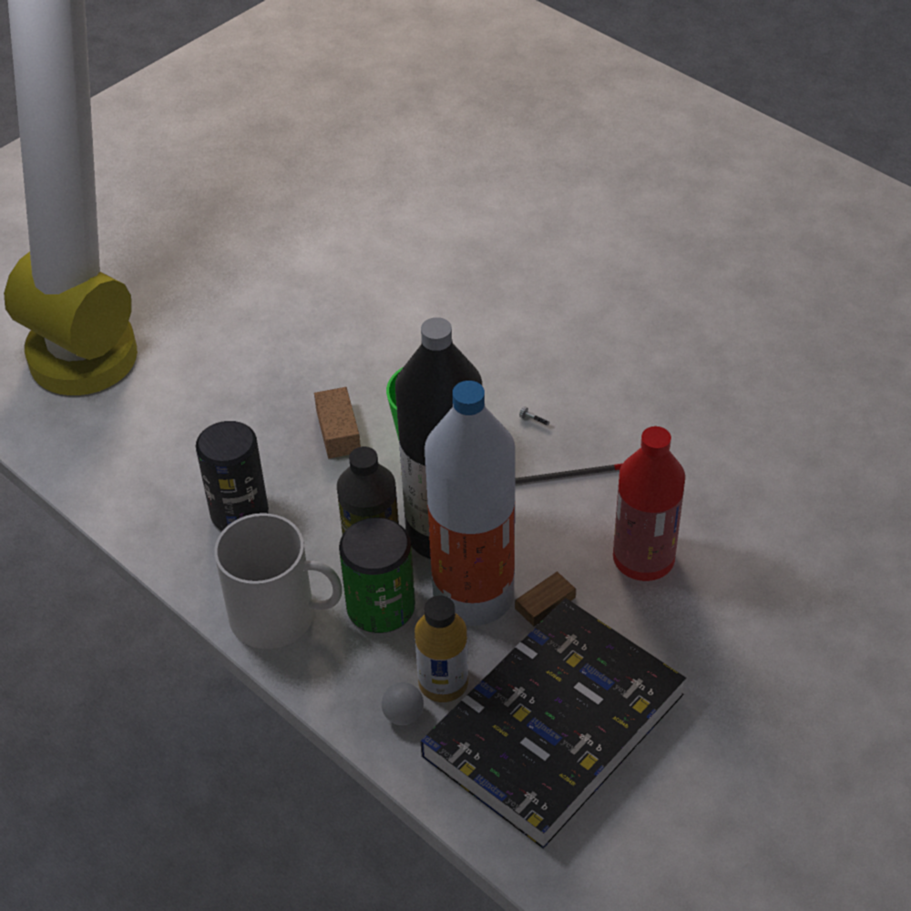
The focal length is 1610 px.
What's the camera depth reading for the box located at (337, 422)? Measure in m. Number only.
1.86
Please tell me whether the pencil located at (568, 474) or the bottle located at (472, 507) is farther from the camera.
pencil
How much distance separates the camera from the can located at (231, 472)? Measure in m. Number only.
1.71
